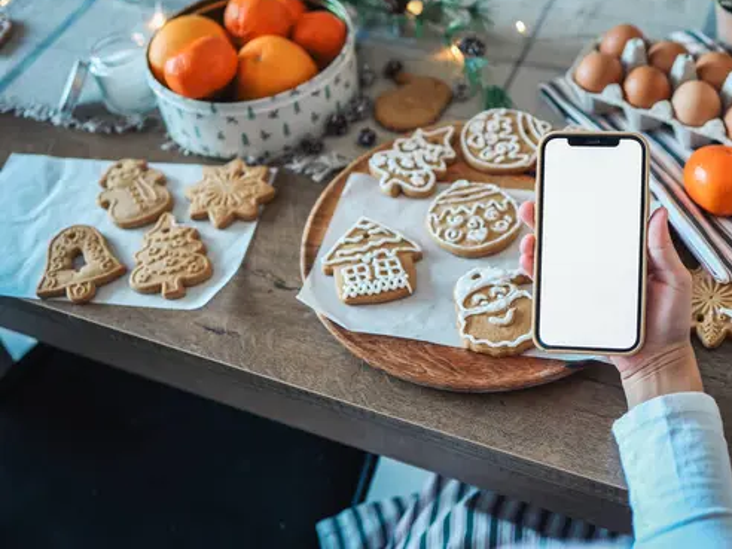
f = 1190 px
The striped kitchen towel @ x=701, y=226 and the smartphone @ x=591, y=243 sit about 7 in from each other.
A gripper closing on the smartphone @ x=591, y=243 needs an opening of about 3 in.
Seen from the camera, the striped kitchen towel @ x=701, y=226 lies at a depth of 39 in.
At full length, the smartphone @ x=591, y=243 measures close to 6 in.
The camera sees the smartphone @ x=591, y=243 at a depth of 34 in.
